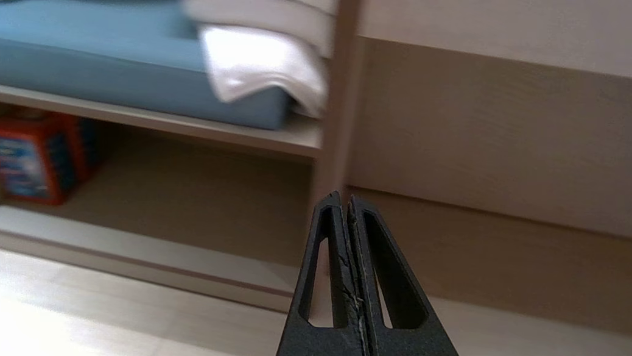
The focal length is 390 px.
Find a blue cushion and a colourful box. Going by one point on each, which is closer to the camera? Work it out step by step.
Blue cushion: pixel (106, 50), depth: about 59.7 cm
Colourful box: pixel (24, 138), depth: about 84.1 cm
Compare the depths: 59.7 < 84.1
Answer: blue cushion
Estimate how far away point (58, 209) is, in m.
0.940
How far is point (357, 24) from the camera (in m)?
0.471
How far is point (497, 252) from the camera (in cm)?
104.7
